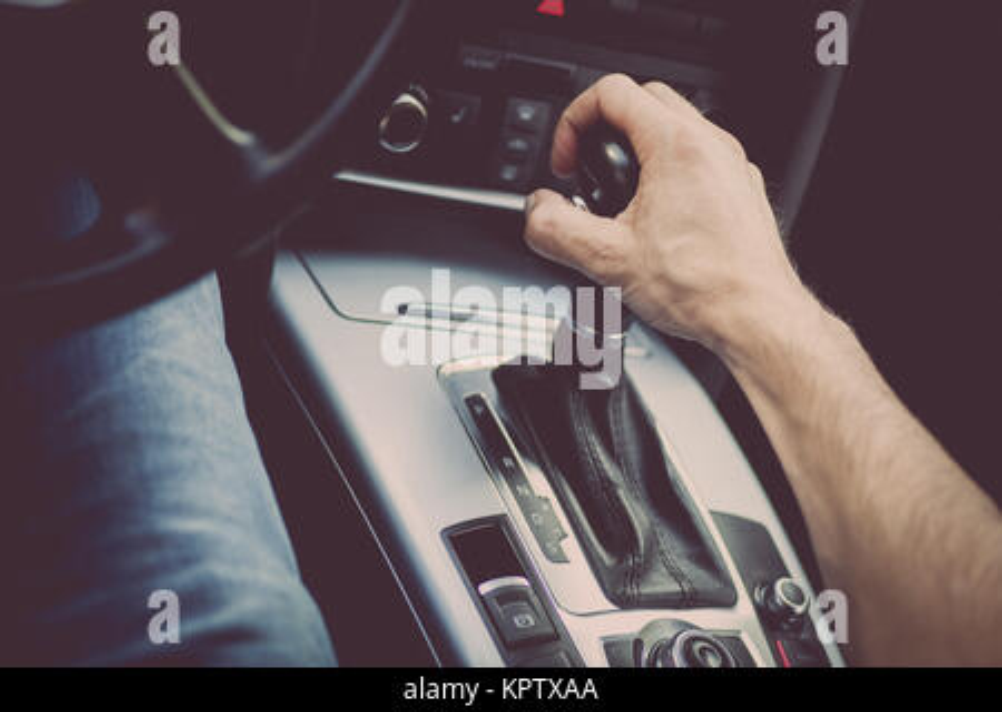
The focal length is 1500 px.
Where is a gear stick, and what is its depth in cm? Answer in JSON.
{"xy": [615, 441], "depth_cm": 61.0}
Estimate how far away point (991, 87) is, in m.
0.643
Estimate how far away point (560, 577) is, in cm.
57.6
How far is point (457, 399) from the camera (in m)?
0.616
